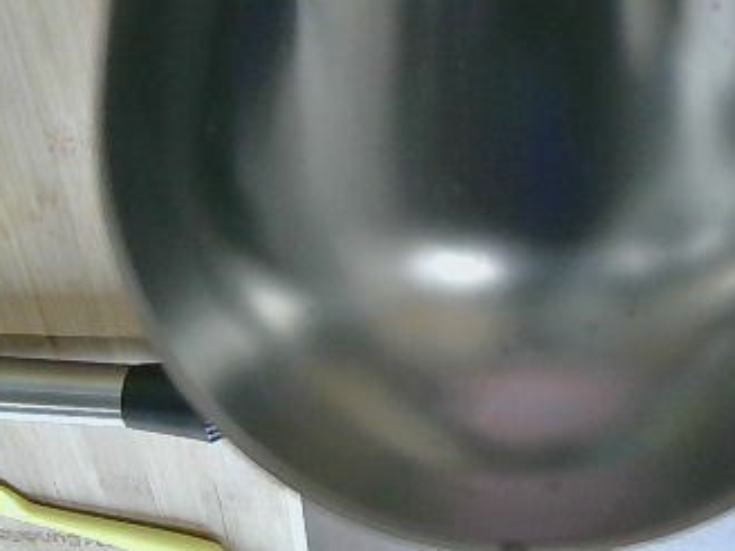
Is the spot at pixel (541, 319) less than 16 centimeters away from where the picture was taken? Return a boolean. True
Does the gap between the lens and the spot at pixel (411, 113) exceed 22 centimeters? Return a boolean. False
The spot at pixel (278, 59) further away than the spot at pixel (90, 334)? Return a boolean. False
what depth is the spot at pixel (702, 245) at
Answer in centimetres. 9.9 centimeters.
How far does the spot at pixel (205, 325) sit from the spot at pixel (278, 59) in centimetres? 2.8 centimeters.
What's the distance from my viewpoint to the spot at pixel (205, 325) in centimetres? 10.7 centimeters.
